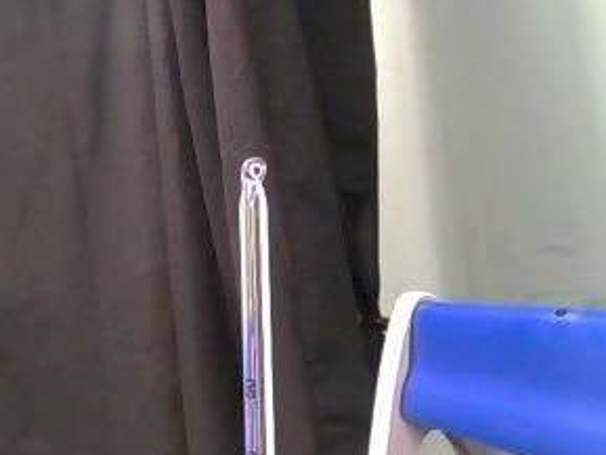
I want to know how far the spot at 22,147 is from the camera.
The depth is 1127 millimeters.
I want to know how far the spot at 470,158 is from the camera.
The depth is 1141 millimeters.
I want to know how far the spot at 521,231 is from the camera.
The depth is 1056 millimeters.
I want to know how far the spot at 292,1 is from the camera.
The depth is 944 millimeters.
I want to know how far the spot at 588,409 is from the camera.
The depth is 355 millimeters.
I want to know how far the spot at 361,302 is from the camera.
The depth is 1172 millimeters.
